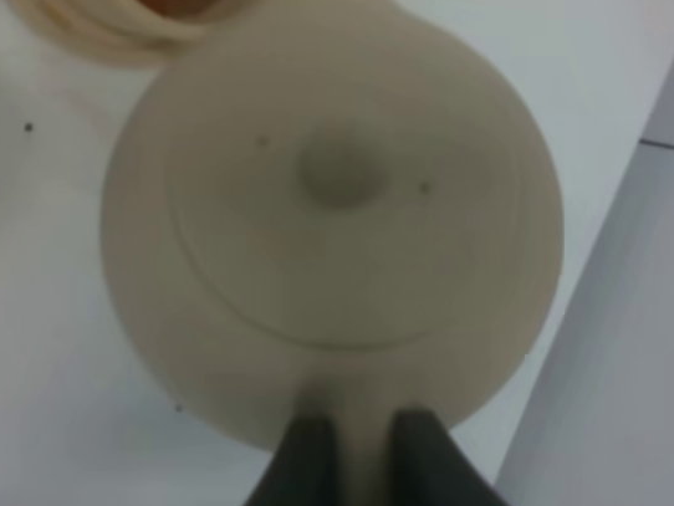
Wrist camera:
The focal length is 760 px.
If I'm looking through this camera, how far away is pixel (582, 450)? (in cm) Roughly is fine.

43 cm

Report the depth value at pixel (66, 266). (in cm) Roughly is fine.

24 cm

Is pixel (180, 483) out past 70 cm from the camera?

No

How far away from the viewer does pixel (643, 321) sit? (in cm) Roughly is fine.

43 cm

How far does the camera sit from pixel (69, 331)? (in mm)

244 mm

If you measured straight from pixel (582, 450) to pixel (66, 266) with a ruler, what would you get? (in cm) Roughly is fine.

31 cm

